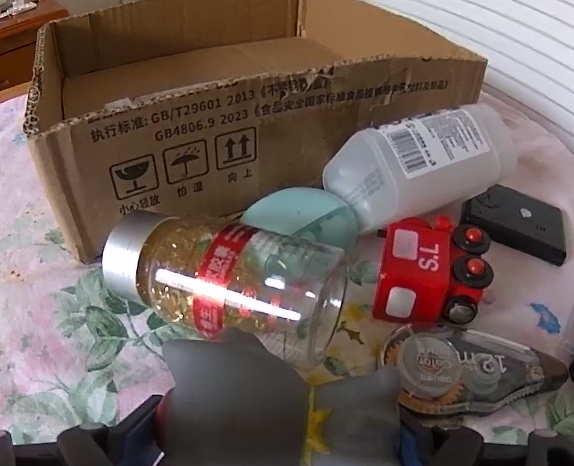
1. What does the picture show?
An open cardboard box stands on a floral cloth behind a clear jar with a silver lid, a whitish plastic bottle, a red toy vehicle, a tape measure-like dispenser and a few other items, with a gripper at the bottom edge.
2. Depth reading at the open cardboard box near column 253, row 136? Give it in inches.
Its depth is about 8.1 inches.
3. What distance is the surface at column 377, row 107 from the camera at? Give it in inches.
Depth: 9.0 inches.
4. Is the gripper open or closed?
The gripper looks closed or nearly closed, as its two grey fingers are right next to each other.
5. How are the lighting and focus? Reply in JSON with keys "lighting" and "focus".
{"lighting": "bright enough to see clearly", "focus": "slightly soft"}
